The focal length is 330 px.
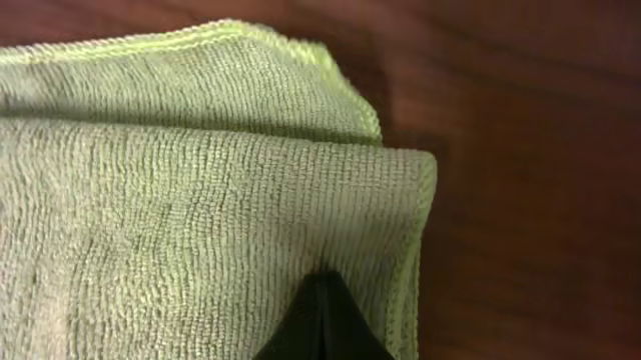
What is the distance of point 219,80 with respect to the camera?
0.329 feet

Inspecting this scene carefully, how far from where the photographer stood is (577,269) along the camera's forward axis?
0.098 meters

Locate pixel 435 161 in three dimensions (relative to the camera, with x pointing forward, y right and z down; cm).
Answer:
(9.5, 3.4, -0.5)

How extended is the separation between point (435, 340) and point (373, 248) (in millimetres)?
35

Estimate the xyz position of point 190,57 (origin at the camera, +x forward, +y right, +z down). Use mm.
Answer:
(99, -39, -37)

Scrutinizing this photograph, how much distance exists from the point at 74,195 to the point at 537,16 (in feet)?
0.519

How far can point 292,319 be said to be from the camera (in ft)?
0.218

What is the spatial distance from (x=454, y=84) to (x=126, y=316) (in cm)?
12.4

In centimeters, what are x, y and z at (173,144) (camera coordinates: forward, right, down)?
(9.7, -4.3, -1.0)

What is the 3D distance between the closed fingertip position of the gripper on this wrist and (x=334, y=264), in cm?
1.1

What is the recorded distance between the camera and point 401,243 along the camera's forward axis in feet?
0.310

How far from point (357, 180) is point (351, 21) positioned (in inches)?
2.15

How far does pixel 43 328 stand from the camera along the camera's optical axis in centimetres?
9.7

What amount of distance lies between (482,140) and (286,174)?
6.3 cm

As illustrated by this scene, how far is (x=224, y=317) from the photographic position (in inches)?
3.81

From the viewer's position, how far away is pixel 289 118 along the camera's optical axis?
0.100 meters

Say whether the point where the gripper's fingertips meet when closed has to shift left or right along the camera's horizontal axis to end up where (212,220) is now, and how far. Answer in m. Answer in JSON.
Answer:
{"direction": "left", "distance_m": 0.031}

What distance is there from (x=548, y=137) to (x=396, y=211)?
0.056 meters

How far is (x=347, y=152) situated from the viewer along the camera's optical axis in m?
0.094

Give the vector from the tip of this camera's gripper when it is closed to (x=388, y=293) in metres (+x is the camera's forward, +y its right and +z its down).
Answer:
(0.002, 0.021, -0.001)

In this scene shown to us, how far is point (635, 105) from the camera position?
0.102 metres
